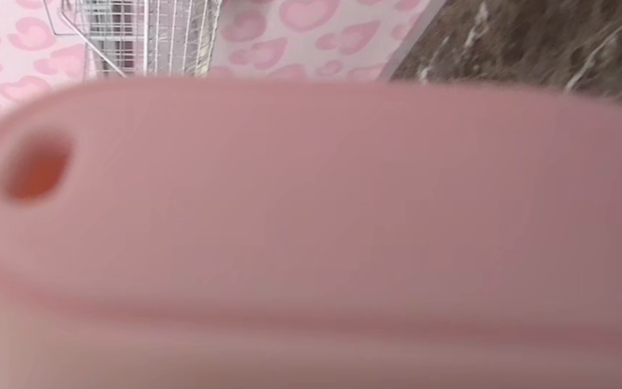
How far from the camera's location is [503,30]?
51.1 centimetres

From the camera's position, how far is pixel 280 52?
2.226ft

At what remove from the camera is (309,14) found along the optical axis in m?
0.618

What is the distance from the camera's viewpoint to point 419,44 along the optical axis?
25.10 inches

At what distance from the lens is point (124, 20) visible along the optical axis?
1.716ft
